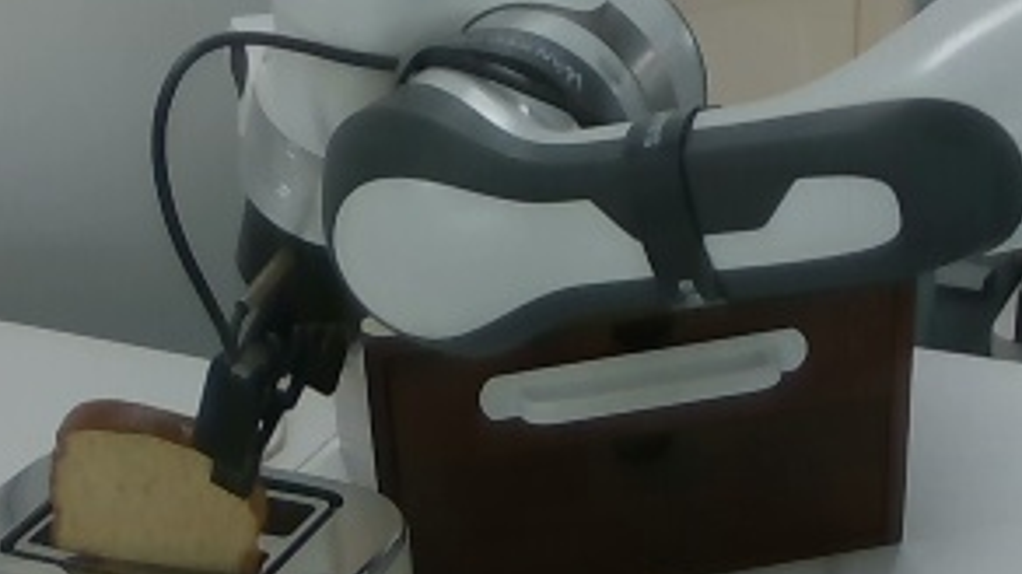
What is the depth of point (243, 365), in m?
0.95
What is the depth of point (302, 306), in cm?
94.8
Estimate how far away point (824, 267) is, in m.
0.71
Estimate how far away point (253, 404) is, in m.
0.96
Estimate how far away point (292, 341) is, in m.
0.97
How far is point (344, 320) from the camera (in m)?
0.96
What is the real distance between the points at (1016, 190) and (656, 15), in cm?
19.5
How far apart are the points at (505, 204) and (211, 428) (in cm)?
28.5
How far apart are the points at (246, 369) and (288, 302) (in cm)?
3.5
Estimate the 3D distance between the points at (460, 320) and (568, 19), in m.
0.13
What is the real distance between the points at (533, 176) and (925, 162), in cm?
13.4
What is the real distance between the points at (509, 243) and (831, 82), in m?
0.12
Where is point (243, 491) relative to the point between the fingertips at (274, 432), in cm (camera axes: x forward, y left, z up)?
-3.2, 1.3, -3.1
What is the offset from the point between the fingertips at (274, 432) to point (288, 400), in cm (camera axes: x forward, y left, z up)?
-7.7, -1.2, 1.0
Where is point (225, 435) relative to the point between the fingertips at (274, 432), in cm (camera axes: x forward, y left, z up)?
-8.1, 1.7, -0.6
